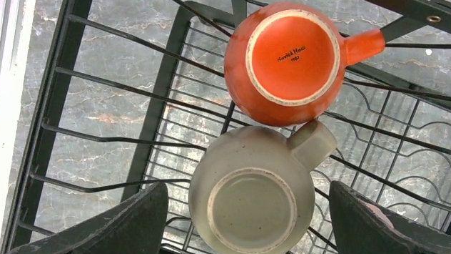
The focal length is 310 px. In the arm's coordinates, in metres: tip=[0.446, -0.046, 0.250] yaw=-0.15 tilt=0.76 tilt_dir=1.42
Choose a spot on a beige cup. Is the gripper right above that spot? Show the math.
Beige cup: pixel (251, 185)
Going straight down, the gripper lands at: (247, 187)
Offset right in the picture: about 0.002 m
Offset up in the picture: about 0.004 m
Picture right, in the arm's axes = (cos(yaw), sin(yaw)) = (cos(-0.15), sin(-0.15)) = (0.989, -0.149)
Picture up, in the arm's axes = (-sin(yaw), cos(yaw)) = (0.149, 0.989)
Move = offset right * picture right + offset up * picture up = 0.002 * (0.989, -0.149) + 0.004 * (0.149, 0.989) = (0.003, 0.004) m
Target = tip + move = (0.446, -0.046) + (0.003, 0.004) = (0.449, -0.042) m
Length of the move = sqrt(0.003^2 + 0.004^2) = 0.005 m
Lined up (within 0.02 m)? 0.005 < 0.02, so yes
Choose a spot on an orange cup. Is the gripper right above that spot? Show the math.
Orange cup: pixel (289, 53)
Going straight down, the gripper lands at: (247, 187)
Offset right in the picture: about 0.017 m
Offset up in the picture: about 0.060 m
Picture right, in the arm's axes = (cos(yaw), sin(yaw)) = (cos(-0.15), sin(-0.15)) = (0.989, -0.149)
Picture up, in the arm's axes = (-sin(yaw), cos(yaw)) = (0.149, 0.989)
Move = offset right * picture right + offset up * picture up = 0.017 * (0.989, -0.149) + 0.060 * (0.149, 0.989) = (0.026, 0.057) m
Target = tip + move = (0.446, -0.046) + (0.026, 0.057) = (0.472, 0.011) m
Length of the move = sqrt(0.026^2 + 0.057^2) = 0.063 m
Lined up (within 0.02 m)? 0.063 >= 0.02, so no
